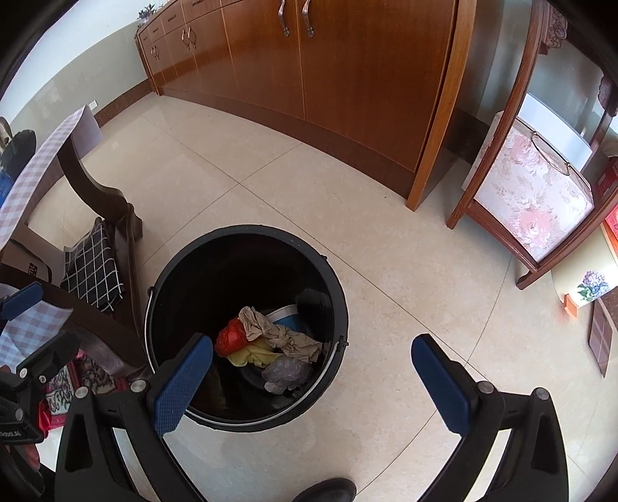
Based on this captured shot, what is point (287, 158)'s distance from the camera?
71.9cm

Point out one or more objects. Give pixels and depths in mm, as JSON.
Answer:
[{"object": "tiled floor", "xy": [386, 270], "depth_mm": 521}, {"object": "black bucket", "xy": [162, 301], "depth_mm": 262}, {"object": "wooden chair", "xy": [120, 216], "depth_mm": 522}, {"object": "red bag", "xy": [229, 338], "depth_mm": 373}]

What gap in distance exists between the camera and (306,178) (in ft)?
2.19

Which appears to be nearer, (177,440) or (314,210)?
(177,440)

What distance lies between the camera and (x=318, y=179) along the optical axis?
0.66 metres

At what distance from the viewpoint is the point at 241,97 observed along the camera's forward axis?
0.76 m

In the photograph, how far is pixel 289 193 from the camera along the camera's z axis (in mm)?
642

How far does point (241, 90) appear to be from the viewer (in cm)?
72.3

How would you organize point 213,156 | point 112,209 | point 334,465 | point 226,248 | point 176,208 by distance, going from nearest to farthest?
point 226,248 → point 334,465 → point 112,209 → point 176,208 → point 213,156

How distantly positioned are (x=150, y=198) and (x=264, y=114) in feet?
1.74

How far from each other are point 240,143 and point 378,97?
1.846 feet

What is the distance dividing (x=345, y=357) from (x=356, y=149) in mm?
539

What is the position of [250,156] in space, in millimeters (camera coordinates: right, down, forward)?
(-212, -378, 739)

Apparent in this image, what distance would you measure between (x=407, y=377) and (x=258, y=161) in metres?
0.75

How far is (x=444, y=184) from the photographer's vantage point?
64.9cm

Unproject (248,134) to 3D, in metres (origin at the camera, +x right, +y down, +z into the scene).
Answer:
(-0.254, -0.525, 0.816)

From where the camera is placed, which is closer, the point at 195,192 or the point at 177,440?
the point at 177,440

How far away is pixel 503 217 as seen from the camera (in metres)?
0.43
